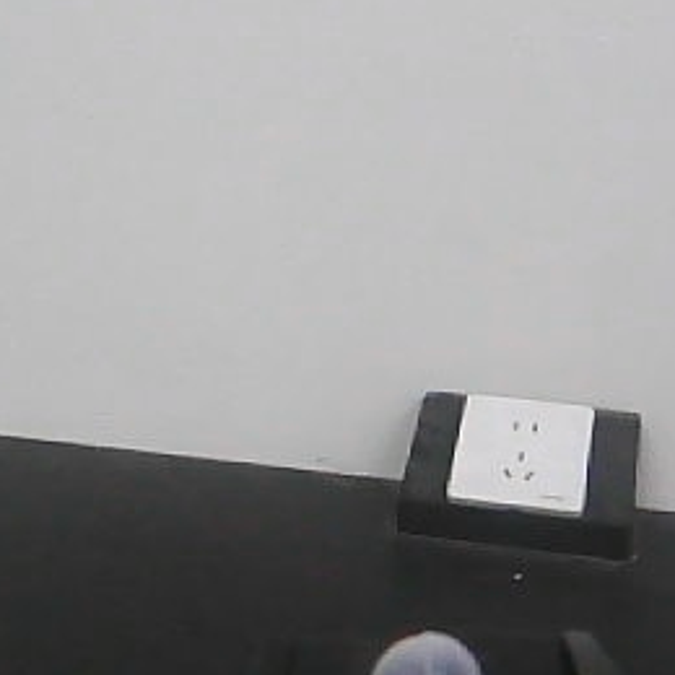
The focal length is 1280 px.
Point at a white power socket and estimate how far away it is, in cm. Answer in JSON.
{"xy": [520, 450], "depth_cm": 81.7}
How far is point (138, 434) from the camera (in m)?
0.92
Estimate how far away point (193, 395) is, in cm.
90.1
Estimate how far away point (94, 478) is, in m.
0.87
